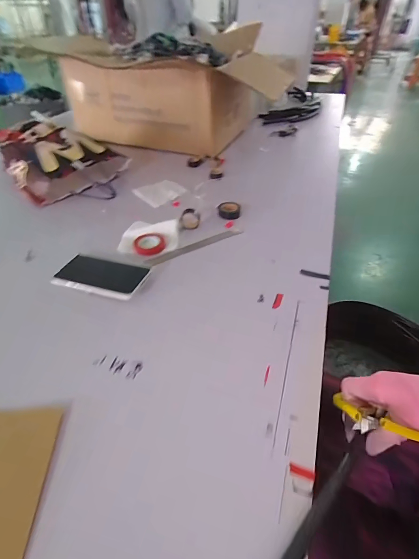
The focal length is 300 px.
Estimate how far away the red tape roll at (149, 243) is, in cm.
58.2
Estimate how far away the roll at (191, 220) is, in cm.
62.7
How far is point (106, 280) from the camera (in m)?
0.496
